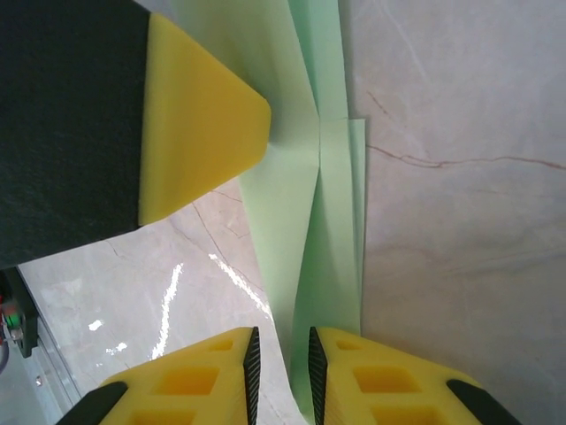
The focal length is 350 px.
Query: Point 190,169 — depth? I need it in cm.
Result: 6.6 cm
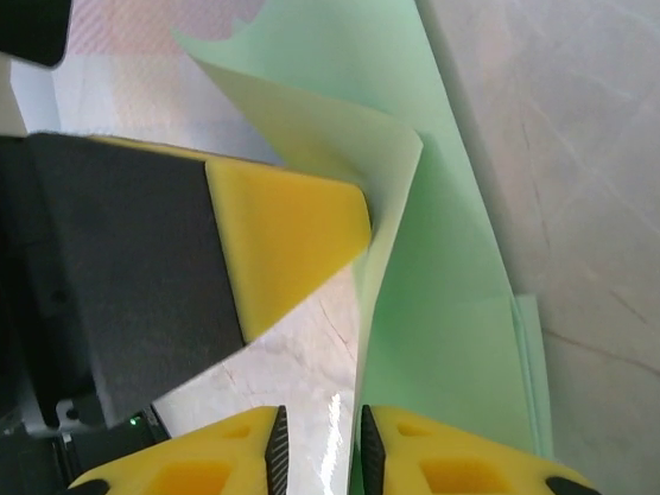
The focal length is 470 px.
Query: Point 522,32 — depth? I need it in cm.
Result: 7.9 cm
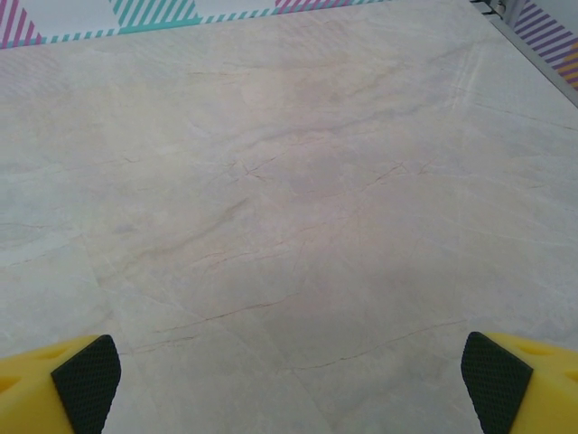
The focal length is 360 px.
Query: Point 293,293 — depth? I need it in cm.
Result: 17.9 cm
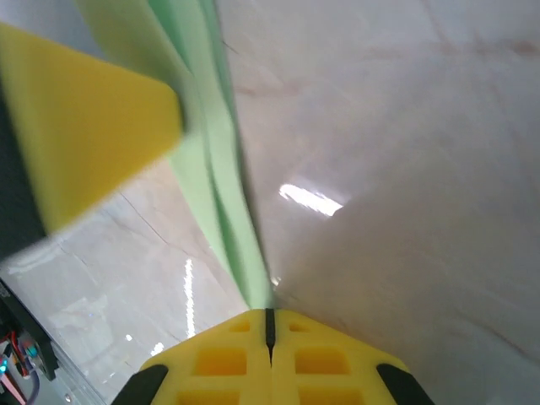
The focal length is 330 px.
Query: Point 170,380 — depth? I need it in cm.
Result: 5.8 cm
